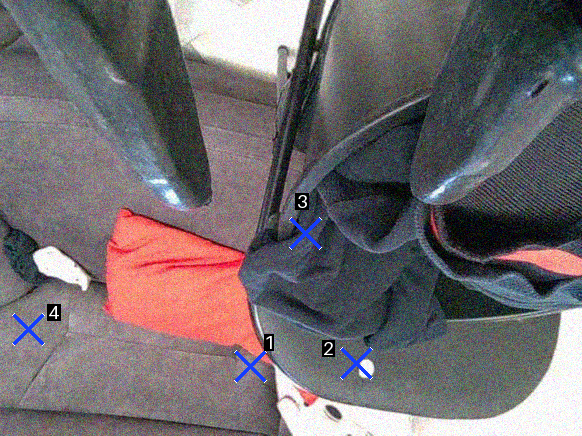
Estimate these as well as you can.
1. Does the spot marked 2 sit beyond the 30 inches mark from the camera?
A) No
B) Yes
A
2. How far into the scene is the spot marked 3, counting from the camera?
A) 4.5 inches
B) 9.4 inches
B
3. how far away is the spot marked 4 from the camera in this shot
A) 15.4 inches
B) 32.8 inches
B
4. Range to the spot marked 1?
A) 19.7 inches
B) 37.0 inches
B
